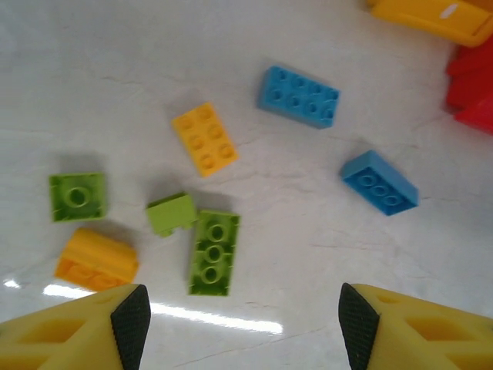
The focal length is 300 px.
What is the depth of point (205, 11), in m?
0.236
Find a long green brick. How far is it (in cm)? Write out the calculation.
Location: (213, 251)
Edges: (206, 295), (219, 211)
Size in pixels = sqrt((219 - 206)^2 + (295 - 211)^2) = 85 px
Real size ≈ 6.4 cm
Distance = focal length * real size / size in pixels = 300 * 6.4 / 85 = 22.6 cm
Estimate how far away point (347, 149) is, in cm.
27.9
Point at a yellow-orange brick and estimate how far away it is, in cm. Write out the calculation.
Location: (206, 139)
Edges: (189, 111), (222, 167)
Size in pixels = sqrt((222 - 189)^2 + (167 - 111)^2) = 65 px
Real size ≈ 4.8 cm
Distance = focal length * real size / size in pixels = 300 * 4.8 / 65 = 22.2 cm
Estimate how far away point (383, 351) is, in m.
0.067
